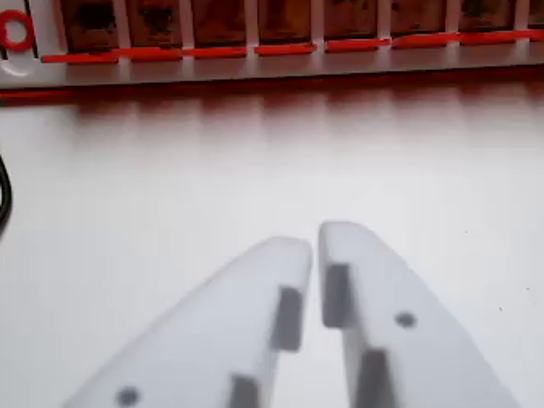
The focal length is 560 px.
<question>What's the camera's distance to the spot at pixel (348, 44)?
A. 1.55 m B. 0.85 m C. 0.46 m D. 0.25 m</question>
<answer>D</answer>
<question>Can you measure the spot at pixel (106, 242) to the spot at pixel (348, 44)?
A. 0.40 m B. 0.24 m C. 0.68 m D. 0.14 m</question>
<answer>D</answer>
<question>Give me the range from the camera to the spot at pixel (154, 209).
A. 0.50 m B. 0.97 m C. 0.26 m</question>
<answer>C</answer>
